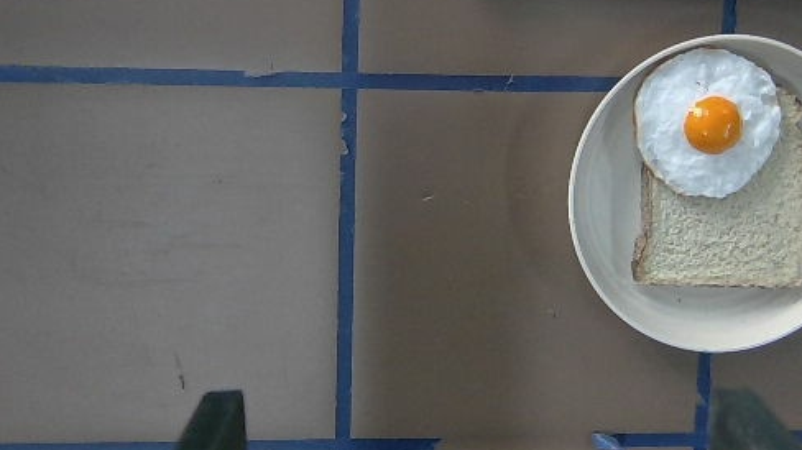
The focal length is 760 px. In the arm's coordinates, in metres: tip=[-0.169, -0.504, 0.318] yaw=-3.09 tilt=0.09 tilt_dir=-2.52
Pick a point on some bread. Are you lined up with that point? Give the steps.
Bread: at (742, 238)
Going straight down, the gripper lands at: (395, 196)
Error right in the image ≈ 0.217 m
Error up in the image ≈ -0.032 m
Image right, in the arm's axes = (cos(yaw), sin(yaw)) = (cos(-3.09), sin(-3.09)) = (-0.999, -0.052)
Image up, in the arm's axes = (-sin(yaw), cos(yaw)) = (0.052, -0.999)
Move = error right * image right + error up * image up = 0.217 * (-0.999, -0.052) + (-0.032) * (0.052, -0.999) = (-0.218, 0.021) m
Target = tip + move = (-0.169, -0.504) + (-0.218, 0.021) = (-0.387, -0.483) m
Distance to move = sqrt((-0.218)^2 + 0.021^2) = 0.219 m
Lined up (within 0.02 m)? 0.219 >= 0.02, so no
